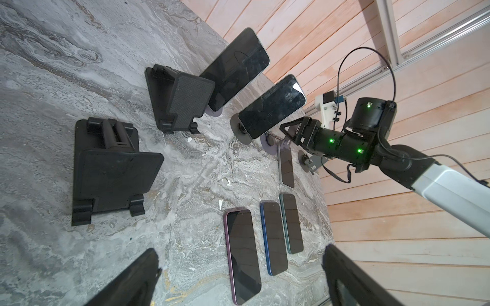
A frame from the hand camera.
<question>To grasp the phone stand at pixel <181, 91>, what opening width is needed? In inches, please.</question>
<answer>Approximately 3.9in.</answer>
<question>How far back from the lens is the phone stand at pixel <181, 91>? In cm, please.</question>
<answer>Approximately 25.9cm.</answer>
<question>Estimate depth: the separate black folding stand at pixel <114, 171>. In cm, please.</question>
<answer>Approximately 16.8cm.</answer>
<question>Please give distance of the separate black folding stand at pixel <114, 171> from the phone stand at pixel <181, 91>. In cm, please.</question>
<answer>Approximately 14.3cm.</answer>
